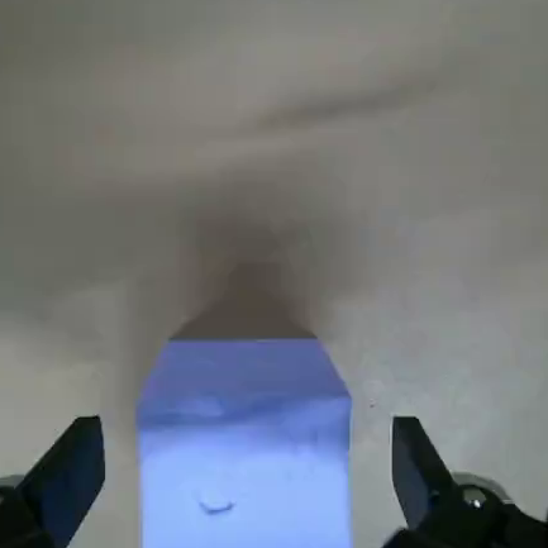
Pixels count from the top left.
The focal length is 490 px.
Expressed in the hand's own frame, the displacement to the purple foam block near (x=244, y=418) is 0.000 m to the left, 0.013 m up and 0.025 m back.
